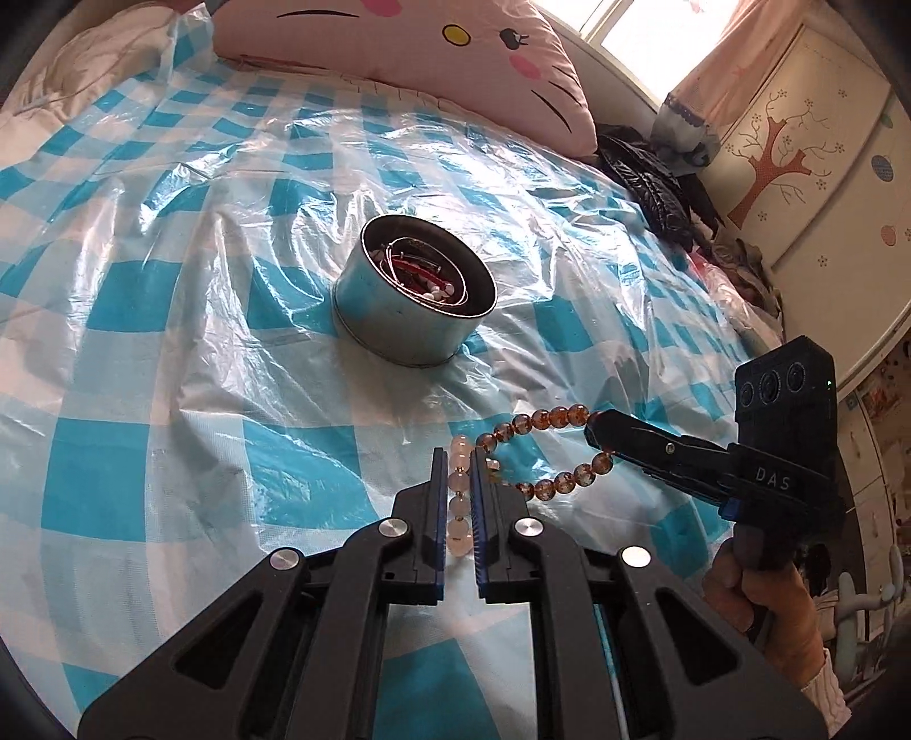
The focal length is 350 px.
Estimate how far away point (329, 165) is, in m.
0.305
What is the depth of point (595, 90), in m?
0.886
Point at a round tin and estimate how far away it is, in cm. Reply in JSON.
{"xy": [410, 324], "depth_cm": 19.2}
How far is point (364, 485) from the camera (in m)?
0.153
